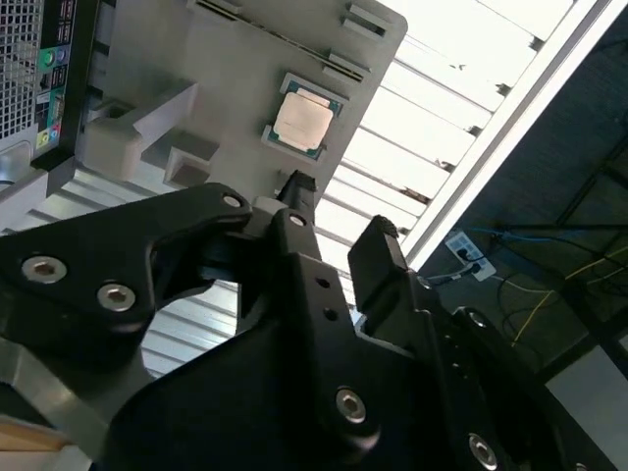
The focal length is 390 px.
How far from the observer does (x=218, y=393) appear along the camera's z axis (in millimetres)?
64

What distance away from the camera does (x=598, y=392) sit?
1499 mm

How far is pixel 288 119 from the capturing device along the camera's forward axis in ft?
1.083

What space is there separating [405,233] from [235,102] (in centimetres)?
21.5

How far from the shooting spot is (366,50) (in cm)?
31.2

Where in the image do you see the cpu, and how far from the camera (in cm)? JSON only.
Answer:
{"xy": [301, 121], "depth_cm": 33.1}

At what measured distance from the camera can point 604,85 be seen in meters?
1.073

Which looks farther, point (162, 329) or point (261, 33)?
point (162, 329)

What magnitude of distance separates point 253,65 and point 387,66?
110mm

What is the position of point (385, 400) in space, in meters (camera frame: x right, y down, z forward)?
(0.014, 0.033, 0.076)

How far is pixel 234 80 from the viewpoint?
33.0 centimetres

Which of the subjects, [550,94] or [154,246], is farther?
[550,94]

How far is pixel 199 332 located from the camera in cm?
50.1

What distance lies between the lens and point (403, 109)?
1.124ft

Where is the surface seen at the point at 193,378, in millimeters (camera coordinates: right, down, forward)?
(-20, 24, 65)

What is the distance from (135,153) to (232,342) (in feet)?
0.617

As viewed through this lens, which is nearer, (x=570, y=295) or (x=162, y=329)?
(x=162, y=329)

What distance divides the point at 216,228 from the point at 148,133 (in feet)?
0.626
